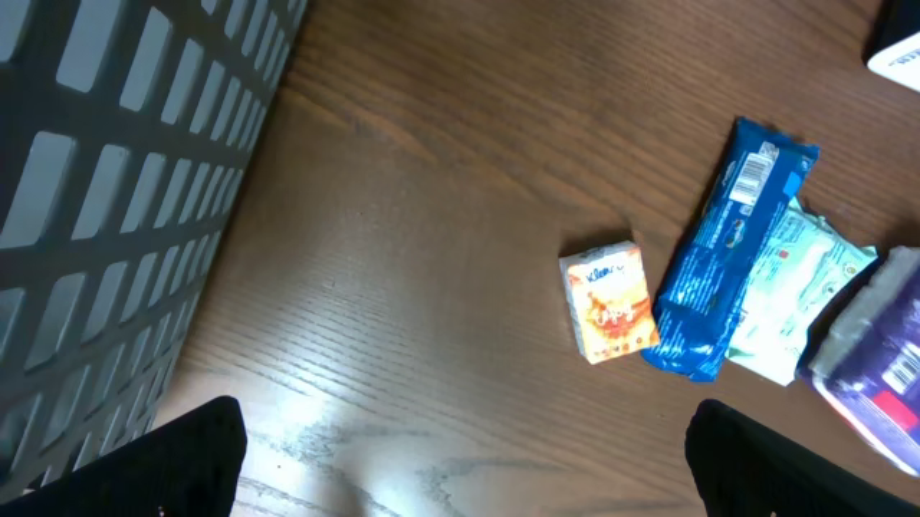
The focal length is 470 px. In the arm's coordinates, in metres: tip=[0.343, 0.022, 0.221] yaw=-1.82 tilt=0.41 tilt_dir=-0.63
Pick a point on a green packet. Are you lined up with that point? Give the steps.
Green packet: pixel (807, 266)
Where the gripper would land: (408, 283)
Gap right in the image ≈ 0.276 m
Gap up in the image ≈ 0.015 m
Image right, in the arm's axes = (cos(yaw), sin(yaw)) = (cos(-1.82), sin(-1.82)) = (-0.247, -0.969)
Image up, in the arm's axes = (-sin(yaw), cos(yaw)) = (0.969, -0.247)
Move = gap right · image right + gap up · image up = 0.276 · (-0.247, -0.969) + 0.015 · (0.969, -0.247) = (-0.054, -0.271) m
Goal = tip + move = (0.343, 0.022) + (-0.054, -0.271) = (0.289, -0.249) m
Distance to move = √((-0.054)² + (-0.271)²) = 0.276 m
Lined up (within 0.02 m)? 0.276 ≥ 0.02, so no
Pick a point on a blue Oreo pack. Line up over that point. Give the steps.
Blue Oreo pack: pixel (771, 162)
Where the gripper would land: (408, 283)
Gap right in the image ≈ 0.244 m
Gap up in the image ≈ 0.086 m
Image right, in the arm's axes = (cos(yaw), sin(yaw)) = (cos(-1.82), sin(-1.82)) = (-0.247, -0.969)
Image up, in the arm's axes = (-sin(yaw), cos(yaw)) = (0.969, -0.247)
Move = gap right · image right + gap up · image up = 0.244 · (-0.247, -0.969) + 0.086 · (0.969, -0.247) = (0.023, -0.258) m
Goal = tip + move = (0.343, 0.022) + (0.023, -0.258) = (0.366, -0.236) m
Distance to move = √(0.023² + (-0.258)²) = 0.259 m
Lined up before the move (within 0.02 m)? 0.259 ≥ 0.02, so no
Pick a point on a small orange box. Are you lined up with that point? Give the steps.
Small orange box: pixel (601, 272)
Where the gripper would land: (408, 283)
Gap right in the image ≈ 0.126 m
Gap up in the image ≈ 0.010 m
Image right, in the arm's axes = (cos(yaw), sin(yaw)) = (cos(-1.82), sin(-1.82)) = (-0.247, -0.969)
Image up, in the arm's axes = (-sin(yaw), cos(yaw)) = (0.969, -0.247)
Move = gap right · image right + gap up · image up = 0.126 · (-0.247, -0.969) + 0.010 · (0.969, -0.247) = (-0.021, -0.125) m
Goal = tip + move = (0.343, 0.022) + (-0.021, -0.125) = (0.322, -0.103) m
Distance to move = √((-0.021)² + (-0.125)²) = 0.127 m
Lined up (within 0.02 m)? 0.127 ≥ 0.02, so no
